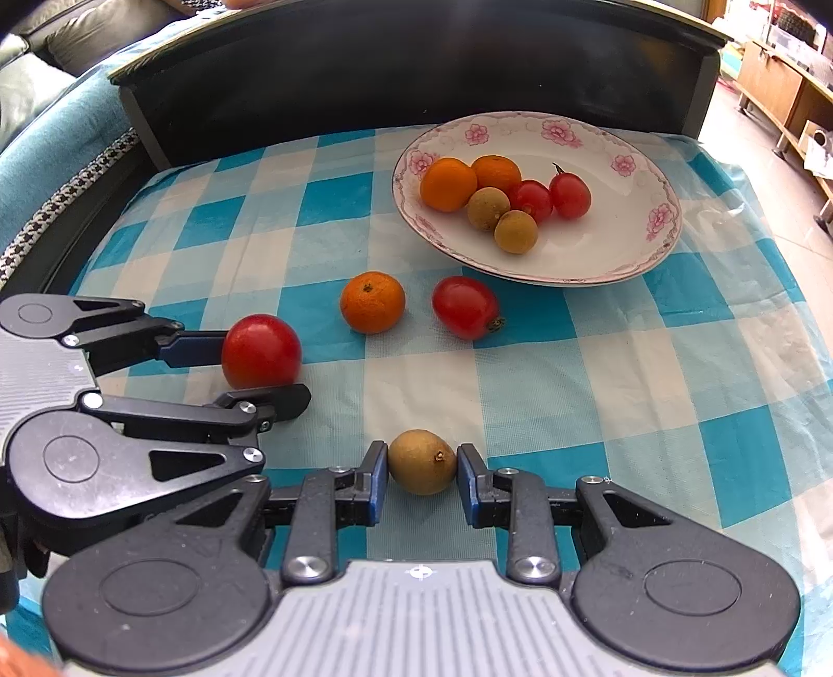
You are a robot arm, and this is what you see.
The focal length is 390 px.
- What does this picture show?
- Two grippers each hold a small round fruit above a table with a blue and white checked cloth, where more fruit lies on the cloth and on a plate.
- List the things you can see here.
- Two grippers, red tomatoes, small oranges, round brown fruits, a flowered plate, a checked cloth and a dark raised board.
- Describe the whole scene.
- A table is covered with a blue and white checked cloth, and a white plate with pink flowers holds small orange, red and brown fruits. One gripper holds a brown fruit and another on the left holds a red tomato, while an orange fruit and a red tomato lie on the cloth. Behind the table top is a dark raised board, with cushions at the upper left and wooden furniture at the upper right.
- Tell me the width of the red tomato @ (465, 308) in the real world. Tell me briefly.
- About 0.029 meters across.
